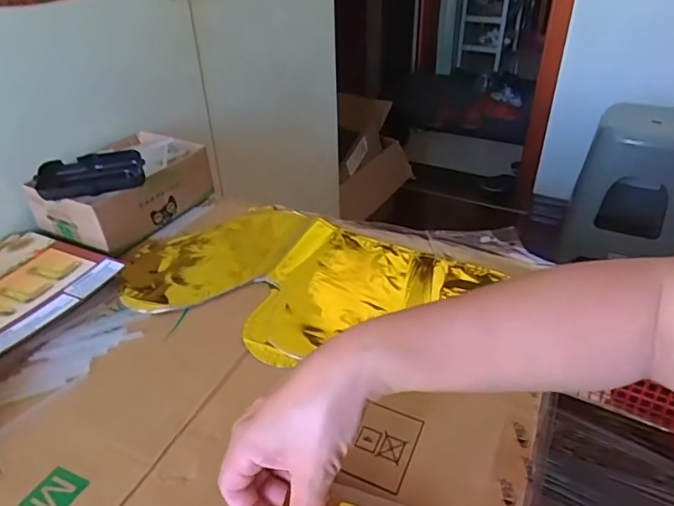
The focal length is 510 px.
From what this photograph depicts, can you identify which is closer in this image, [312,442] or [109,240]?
[312,442]

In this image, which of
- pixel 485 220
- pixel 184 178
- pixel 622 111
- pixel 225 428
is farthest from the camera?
pixel 485 220

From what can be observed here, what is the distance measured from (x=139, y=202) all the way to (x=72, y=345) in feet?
0.615

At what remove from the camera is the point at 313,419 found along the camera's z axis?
288 millimetres

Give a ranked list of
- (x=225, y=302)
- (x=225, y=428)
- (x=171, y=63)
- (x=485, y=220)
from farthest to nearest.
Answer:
1. (x=485, y=220)
2. (x=171, y=63)
3. (x=225, y=302)
4. (x=225, y=428)

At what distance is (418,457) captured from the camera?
380 millimetres

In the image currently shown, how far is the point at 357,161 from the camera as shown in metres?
1.874

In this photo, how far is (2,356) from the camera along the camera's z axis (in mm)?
456

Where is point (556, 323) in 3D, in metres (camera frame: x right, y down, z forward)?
(0.127, 0.041, 0.298)

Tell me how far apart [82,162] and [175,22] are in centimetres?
31.3

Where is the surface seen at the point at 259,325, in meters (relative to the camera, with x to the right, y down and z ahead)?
(-0.073, 0.068, 0.484)

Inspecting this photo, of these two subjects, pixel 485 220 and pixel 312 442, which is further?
pixel 485 220

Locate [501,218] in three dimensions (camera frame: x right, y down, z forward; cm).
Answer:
(74.1, -15.7, 230.8)

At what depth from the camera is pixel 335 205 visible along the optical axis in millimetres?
1501

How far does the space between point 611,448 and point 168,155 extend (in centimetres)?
68.2

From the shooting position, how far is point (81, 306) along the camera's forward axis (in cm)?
51.6

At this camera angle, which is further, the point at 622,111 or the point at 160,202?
the point at 622,111

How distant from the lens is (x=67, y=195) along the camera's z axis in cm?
56.3

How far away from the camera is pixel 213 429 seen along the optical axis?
393 millimetres

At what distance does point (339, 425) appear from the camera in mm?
293

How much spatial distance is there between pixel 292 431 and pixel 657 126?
214.4 centimetres

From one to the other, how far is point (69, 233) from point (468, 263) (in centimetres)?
46.5

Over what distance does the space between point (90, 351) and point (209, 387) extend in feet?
0.425
